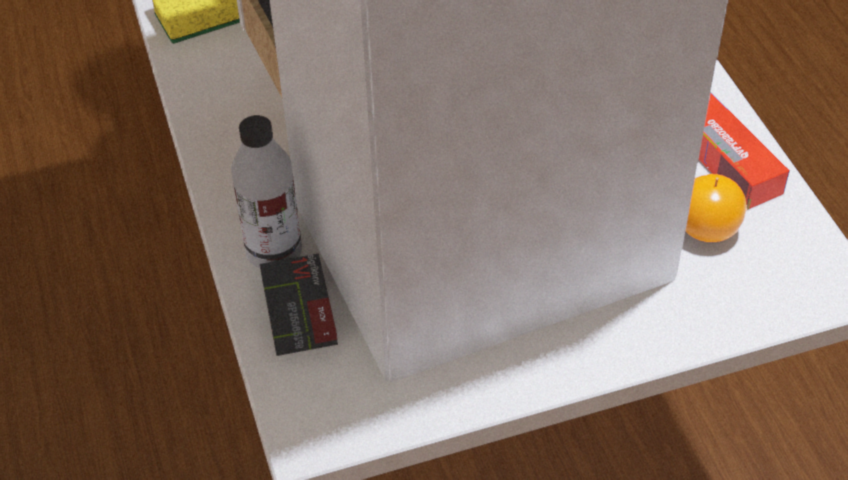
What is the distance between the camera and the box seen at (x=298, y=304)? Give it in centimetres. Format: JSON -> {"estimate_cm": 129}
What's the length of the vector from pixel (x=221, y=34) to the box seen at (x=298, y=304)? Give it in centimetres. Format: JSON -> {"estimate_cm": 44}
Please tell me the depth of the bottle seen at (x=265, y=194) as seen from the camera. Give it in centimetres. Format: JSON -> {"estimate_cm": 126}
